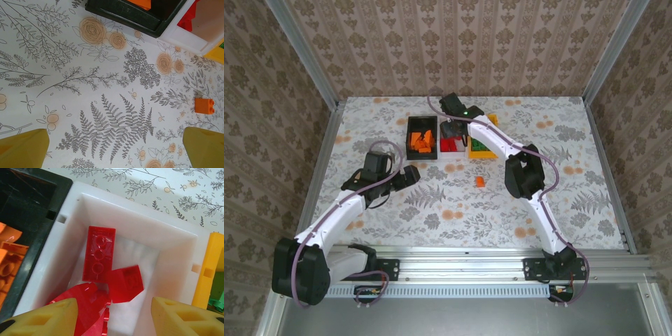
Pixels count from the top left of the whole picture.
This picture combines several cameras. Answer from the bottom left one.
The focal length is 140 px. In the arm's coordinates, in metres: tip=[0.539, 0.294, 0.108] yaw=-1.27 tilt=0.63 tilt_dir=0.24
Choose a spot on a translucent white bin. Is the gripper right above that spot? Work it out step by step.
Translucent white bin: pixel (175, 255)
Going straight down, the gripper lands at: (112, 294)
Gap right in the image ≈ 0.063 m
Gap up in the image ≈ 0.038 m
Image right, in the arm's axes = (cos(yaw), sin(yaw)) = (cos(-1.27), sin(-1.27)) = (0.296, -0.955)
Image up, in the arm's axes = (-sin(yaw), cos(yaw)) = (0.955, 0.296)
Move = gap right × image right + gap up × image up = 0.063 × (0.296, -0.955) + 0.038 × (0.955, 0.296) = (0.055, -0.049) m
Goal = tip + move = (0.539, 0.294) + (0.055, -0.049) = (0.594, 0.245) m
Distance to move = √(0.055² + (-0.049)²) = 0.074 m
Lined up (within 0.02 m)? 0.074 ≥ 0.02, so no
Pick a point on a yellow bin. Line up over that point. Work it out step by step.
Yellow bin: pixel (212, 259)
Going straight down, the gripper lands at: (112, 294)
Gap right in the image ≈ 0.077 m
Gap up in the image ≈ 0.030 m
Image right, in the arm's axes = (cos(yaw), sin(yaw)) = (cos(-1.27), sin(-1.27)) = (0.296, -0.955)
Image up, in the arm's axes = (-sin(yaw), cos(yaw)) = (0.955, 0.296)
Move = gap right × image right + gap up × image up = 0.077 × (0.296, -0.955) + 0.030 × (0.955, 0.296) = (0.051, -0.065) m
Goal = tip + move = (0.539, 0.294) + (0.051, -0.065) = (0.590, 0.229) m
Distance to move = √(0.051² + (-0.065)²) = 0.083 m
Lined up already (within 0.02 m)? 0.083 ≥ 0.02, so no
